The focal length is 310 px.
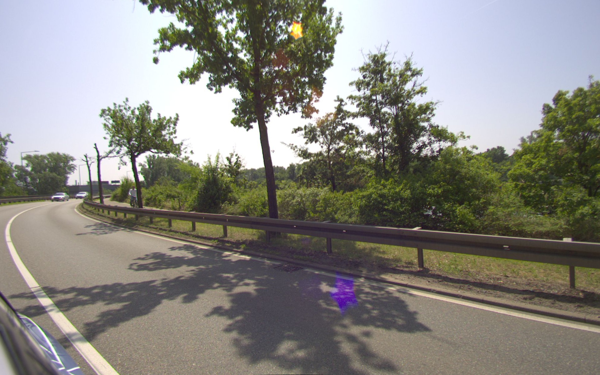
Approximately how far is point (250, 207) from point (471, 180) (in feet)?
30.6

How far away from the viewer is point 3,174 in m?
46.1

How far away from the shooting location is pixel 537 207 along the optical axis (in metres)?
9.30

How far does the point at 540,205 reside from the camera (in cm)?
883

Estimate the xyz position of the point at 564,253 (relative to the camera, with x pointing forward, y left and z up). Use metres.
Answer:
(3.88, -3.35, -0.82)

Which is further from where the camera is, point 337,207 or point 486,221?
point 337,207

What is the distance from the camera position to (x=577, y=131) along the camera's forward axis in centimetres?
878

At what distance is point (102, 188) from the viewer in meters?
25.4

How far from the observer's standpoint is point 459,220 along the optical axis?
8.31 meters

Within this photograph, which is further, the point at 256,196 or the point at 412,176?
the point at 256,196

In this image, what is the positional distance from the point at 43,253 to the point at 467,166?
1182cm

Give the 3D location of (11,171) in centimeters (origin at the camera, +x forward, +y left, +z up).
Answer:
(4764, 4333, 230)

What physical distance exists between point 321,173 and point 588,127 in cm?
1181

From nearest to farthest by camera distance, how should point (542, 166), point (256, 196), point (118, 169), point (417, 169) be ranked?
point (542, 166), point (417, 169), point (256, 196), point (118, 169)

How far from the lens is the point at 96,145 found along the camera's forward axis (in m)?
25.4

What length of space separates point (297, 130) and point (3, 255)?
1419cm

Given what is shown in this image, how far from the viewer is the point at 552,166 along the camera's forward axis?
30.8 feet

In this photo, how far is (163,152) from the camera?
726 inches

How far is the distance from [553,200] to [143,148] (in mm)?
17692

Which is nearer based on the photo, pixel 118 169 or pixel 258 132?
pixel 258 132

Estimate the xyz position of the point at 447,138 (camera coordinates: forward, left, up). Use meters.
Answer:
(10.87, -5.31, 1.62)

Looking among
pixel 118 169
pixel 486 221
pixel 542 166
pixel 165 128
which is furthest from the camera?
pixel 118 169

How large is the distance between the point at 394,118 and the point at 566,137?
548cm
